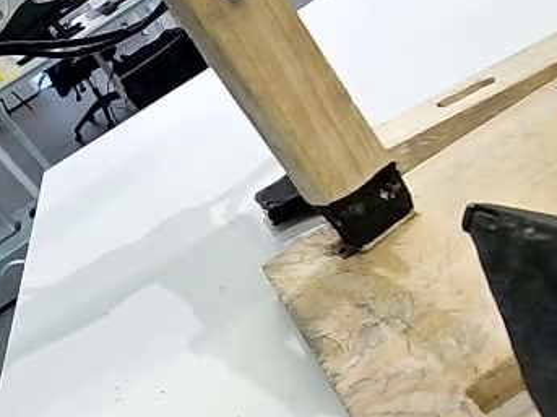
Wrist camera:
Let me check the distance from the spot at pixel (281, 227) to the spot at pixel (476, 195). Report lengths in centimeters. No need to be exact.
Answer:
12 centimetres or so.
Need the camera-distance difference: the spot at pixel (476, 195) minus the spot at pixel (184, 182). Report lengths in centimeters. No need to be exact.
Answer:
Roughly -20 centimetres.
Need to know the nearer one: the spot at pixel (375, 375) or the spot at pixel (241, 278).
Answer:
The spot at pixel (375, 375), by the look of it.
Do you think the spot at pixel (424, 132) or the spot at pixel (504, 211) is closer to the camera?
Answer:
It's the spot at pixel (504, 211).
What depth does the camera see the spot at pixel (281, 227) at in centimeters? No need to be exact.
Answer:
Depth: 30 centimetres.
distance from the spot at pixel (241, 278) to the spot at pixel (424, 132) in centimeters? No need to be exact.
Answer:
Straight line: 13 centimetres.
